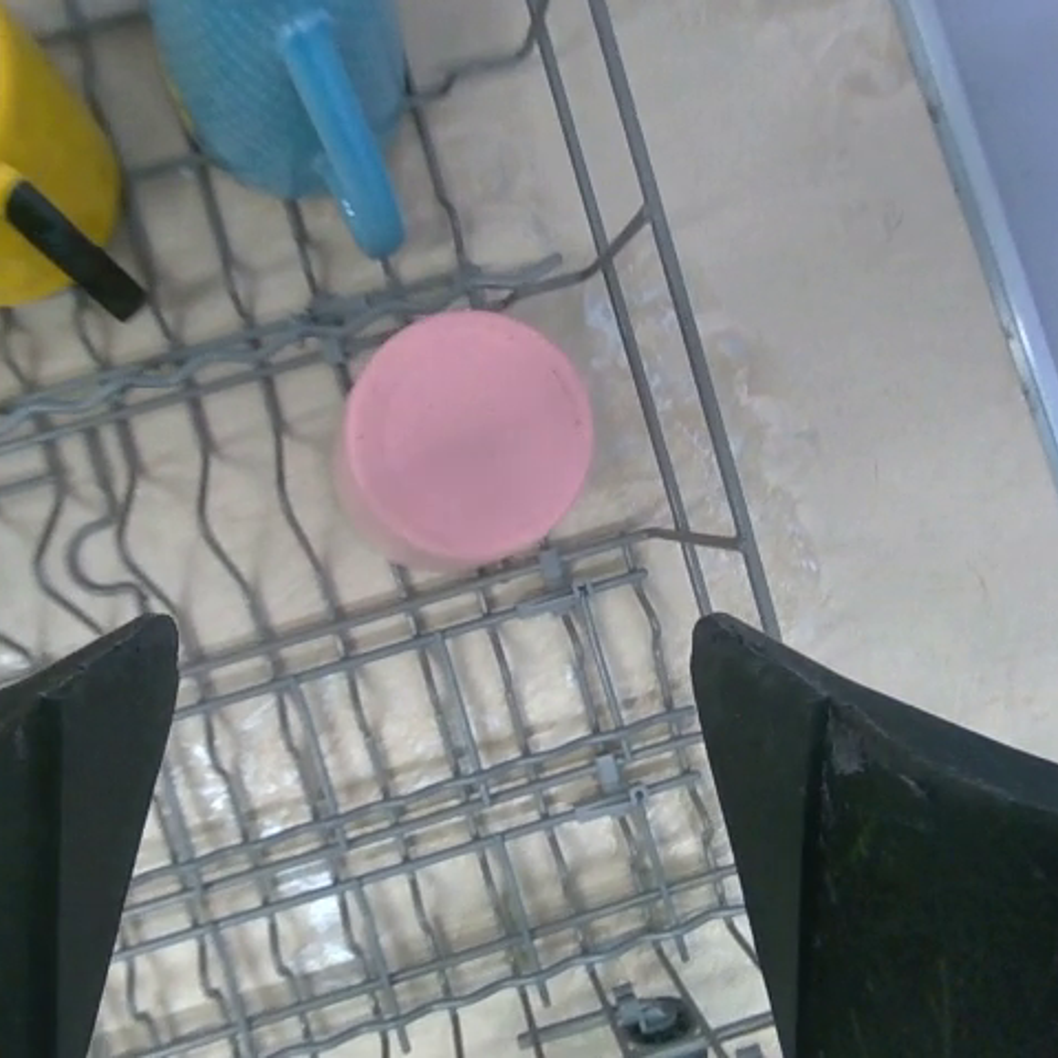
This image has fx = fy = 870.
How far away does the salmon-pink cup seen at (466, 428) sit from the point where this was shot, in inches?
8.1
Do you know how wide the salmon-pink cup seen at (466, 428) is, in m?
0.060
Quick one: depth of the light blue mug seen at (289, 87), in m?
0.251
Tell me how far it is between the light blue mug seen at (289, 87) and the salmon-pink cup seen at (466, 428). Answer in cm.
12.6
